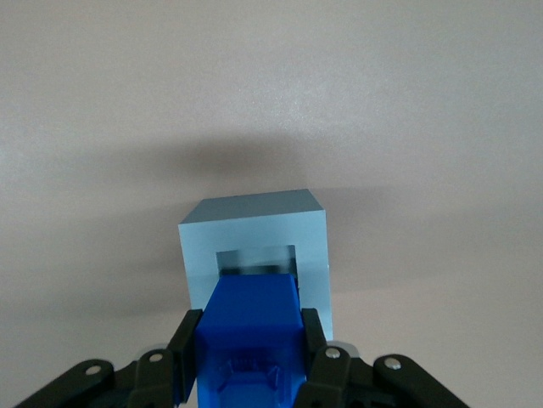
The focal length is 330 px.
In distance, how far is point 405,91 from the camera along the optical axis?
265mm

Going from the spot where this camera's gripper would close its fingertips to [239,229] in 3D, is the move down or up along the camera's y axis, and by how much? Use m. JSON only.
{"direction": "up", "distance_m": 0.038}

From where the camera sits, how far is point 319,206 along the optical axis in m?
0.21

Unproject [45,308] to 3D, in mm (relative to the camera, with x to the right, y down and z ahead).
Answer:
(-206, 94, 290)

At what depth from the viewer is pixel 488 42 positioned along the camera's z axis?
0.26 metres

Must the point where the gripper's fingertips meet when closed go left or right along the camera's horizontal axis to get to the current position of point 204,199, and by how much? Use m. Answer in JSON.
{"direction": "left", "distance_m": 0.050}

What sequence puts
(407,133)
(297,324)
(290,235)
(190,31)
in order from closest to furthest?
(297,324) < (290,235) < (190,31) < (407,133)

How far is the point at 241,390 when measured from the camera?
11.6 centimetres

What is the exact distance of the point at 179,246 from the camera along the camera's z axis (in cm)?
28.3

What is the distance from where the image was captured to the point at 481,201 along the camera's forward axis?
11.20 inches

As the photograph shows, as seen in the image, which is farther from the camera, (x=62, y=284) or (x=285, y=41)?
(x=62, y=284)

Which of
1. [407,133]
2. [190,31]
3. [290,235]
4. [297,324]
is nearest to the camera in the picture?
[297,324]

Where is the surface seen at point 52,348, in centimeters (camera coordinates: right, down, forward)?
(-20.5, 13.3, 29.8)

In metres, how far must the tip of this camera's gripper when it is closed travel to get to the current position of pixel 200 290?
0.07

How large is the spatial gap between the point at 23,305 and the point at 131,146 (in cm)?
17.6

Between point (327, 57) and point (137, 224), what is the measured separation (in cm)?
20.9

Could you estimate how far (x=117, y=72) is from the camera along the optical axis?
0.26 meters

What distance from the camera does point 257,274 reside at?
0.19 metres

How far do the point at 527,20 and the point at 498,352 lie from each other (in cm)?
29.5

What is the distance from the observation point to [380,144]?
0.27 m

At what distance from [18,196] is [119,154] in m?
0.09

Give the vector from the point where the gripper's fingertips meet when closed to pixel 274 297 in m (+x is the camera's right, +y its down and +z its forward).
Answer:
(0.009, -0.008, 0.004)

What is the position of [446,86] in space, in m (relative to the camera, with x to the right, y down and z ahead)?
(0.140, -0.097, 0.265)

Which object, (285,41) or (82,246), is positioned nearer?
(285,41)

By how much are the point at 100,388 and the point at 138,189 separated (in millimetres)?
198

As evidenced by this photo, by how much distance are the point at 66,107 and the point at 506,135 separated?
0.36m

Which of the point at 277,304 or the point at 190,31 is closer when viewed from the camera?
the point at 277,304
